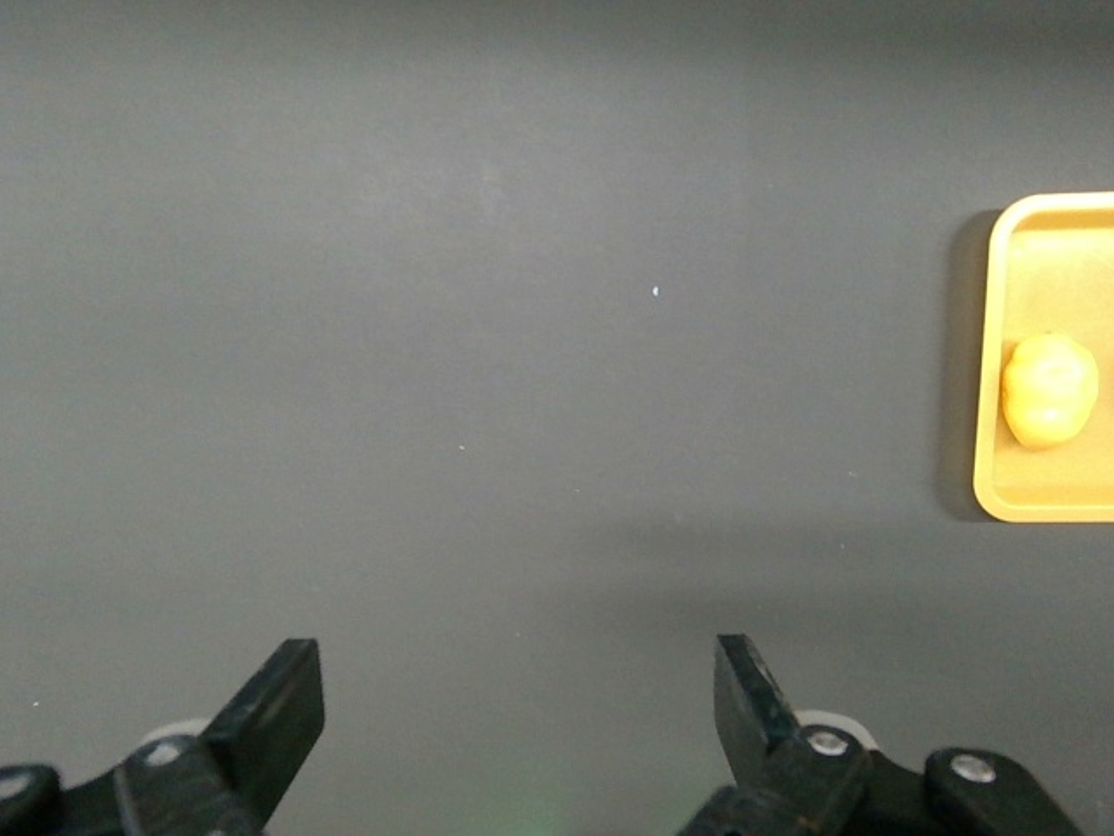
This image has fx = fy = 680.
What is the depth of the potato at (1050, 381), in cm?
53.8
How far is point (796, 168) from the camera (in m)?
0.553
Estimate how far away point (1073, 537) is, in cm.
58.1
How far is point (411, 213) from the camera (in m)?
0.577
